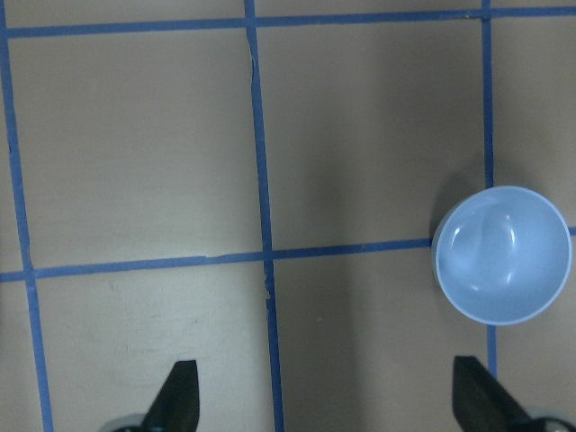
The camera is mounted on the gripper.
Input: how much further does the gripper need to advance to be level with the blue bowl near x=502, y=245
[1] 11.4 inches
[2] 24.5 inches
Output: 1
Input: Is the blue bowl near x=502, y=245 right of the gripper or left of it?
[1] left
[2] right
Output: 2
